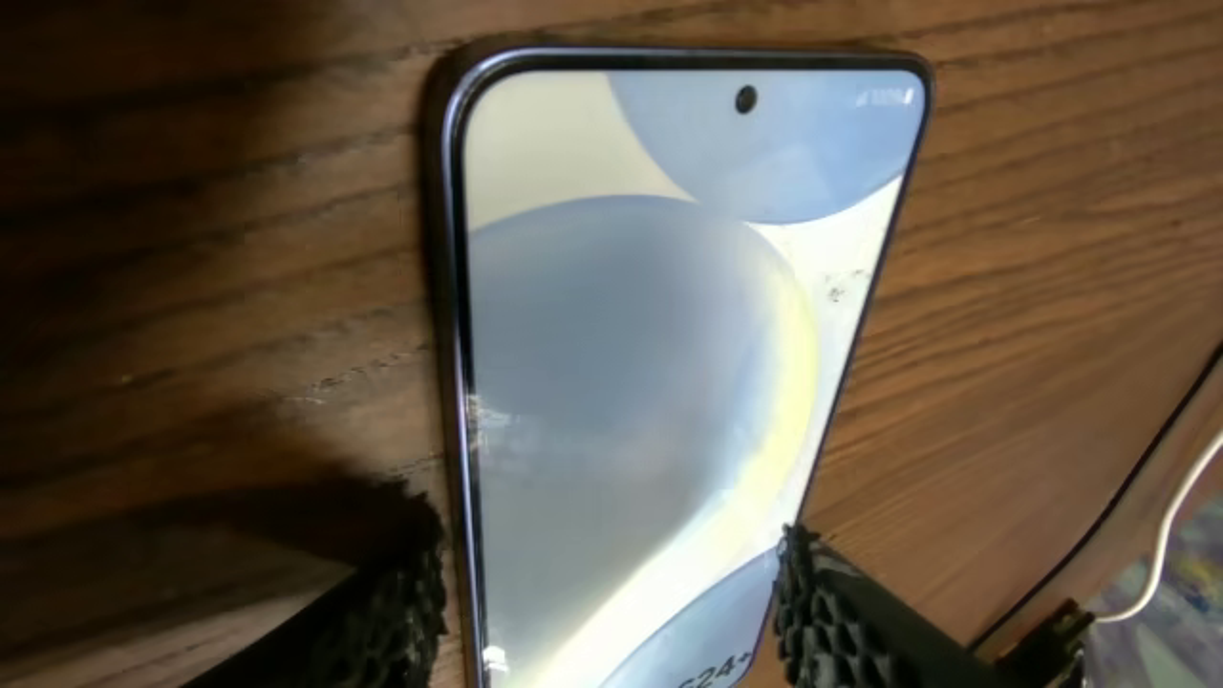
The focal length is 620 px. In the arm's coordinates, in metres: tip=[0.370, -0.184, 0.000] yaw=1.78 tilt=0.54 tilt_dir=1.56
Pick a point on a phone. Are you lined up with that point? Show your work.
Phone: at (664, 182)
Spot straight below the gripper: (577, 521)
Error right in the picture ~ 0.013 m
Error up in the picture ~ 0.055 m
Picture right, in the arm's axes = (cos(yaw), sin(yaw)) = (cos(1.78), sin(1.78)) = (-0.208, 0.978)
Picture up, in the arm's axes = (-sin(yaw), cos(yaw)) = (-0.978, -0.208)
Move = error right * picture right + error up * picture up = 0.013 * (-0.208, 0.978) + 0.055 * (-0.978, -0.208) = (-0.056, 0.001) m
Target = tip + move = (0.370, -0.184) + (-0.056, 0.001) = (0.314, -0.183) m
Length of the move = sqrt((-0.056)**2 + 0.001**2) = 0.056 m
Lined up (within 0.02 m)? 0.056 >= 0.02, so no
